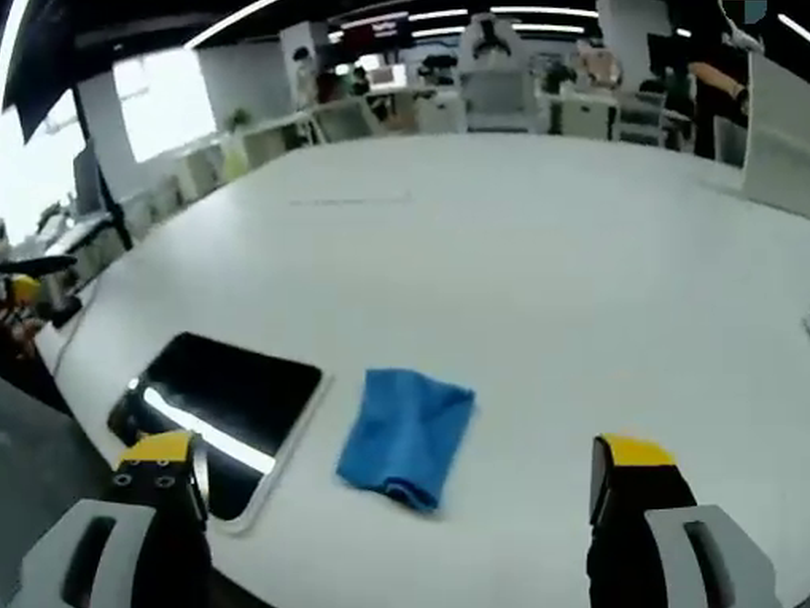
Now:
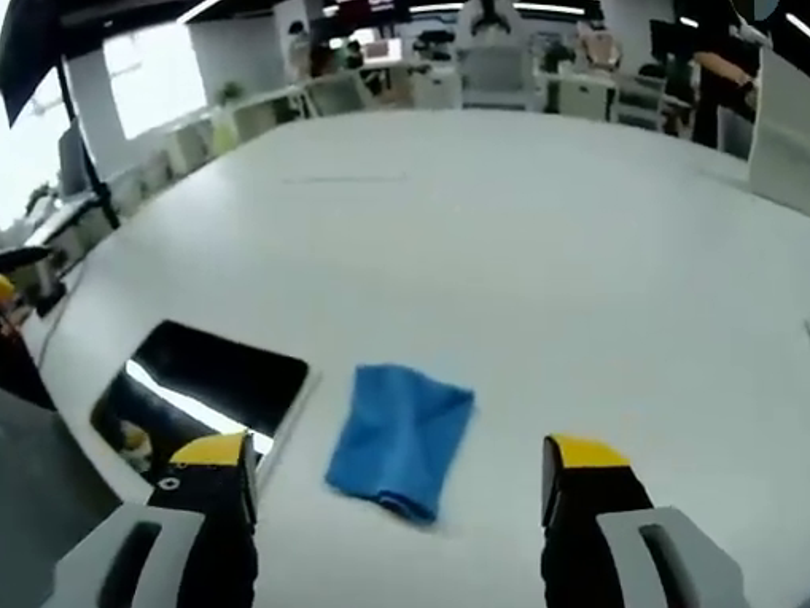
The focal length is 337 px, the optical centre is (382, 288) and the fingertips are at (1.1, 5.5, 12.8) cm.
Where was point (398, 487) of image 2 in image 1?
[403, 475]
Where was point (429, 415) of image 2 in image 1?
[433, 413]
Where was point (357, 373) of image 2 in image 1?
[366, 376]
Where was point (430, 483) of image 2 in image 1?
[434, 473]
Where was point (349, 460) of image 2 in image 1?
[358, 454]
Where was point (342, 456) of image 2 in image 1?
[352, 450]
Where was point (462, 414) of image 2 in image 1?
[463, 412]
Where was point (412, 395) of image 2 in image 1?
[418, 394]
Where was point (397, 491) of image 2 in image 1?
[401, 477]
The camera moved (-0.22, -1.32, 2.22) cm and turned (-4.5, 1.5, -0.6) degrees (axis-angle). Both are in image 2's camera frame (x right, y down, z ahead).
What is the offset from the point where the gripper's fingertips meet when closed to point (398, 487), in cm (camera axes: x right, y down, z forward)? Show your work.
Same point in image 1: (403, 475)
Lens distortion: too large to triangulate
Depth ≈ 15.9 cm
Right of the camera ≈ 0.9 cm
Down from the camera ≈ 10.8 cm
Offset = (right, down, depth) − fingertips = (0.9, 10.8, 15.9) − (1.1, 5.5, 12.8) = (-0.2, 5.3, 3.1) cm
Between the fingers? no
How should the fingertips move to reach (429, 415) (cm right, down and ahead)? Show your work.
Same point in image 1: (433, 413)
Lens distortion: small
Without the rotation = (433, 413) rotated by (4.5, -1.5, 0.6) degrees = (422, 384)
Disparity in y = 384 − 415 = -31 px
Pixels from centre = 384 − 288 = 96 px
Depth = (focal length × move down − pixels from centre × move ahead) ÷ disparity = (337 × (-1.32) − 96 × 2.22) ÷ (-31) = (-444.84 − 213.12) ÷ (-31) = -657.96 ÷ (-31) = 21.2 cm
Right of the camera ≈ 3.1 cm
Down from the camera ≈ 8.5 cm
Offset = (right, down, depth) − fingertips = (3.1, 8.5, 21.2) − (1.1, 5.5, 12.8) = (2.0, 3.0, 8.4) cm
Between the fingers? no
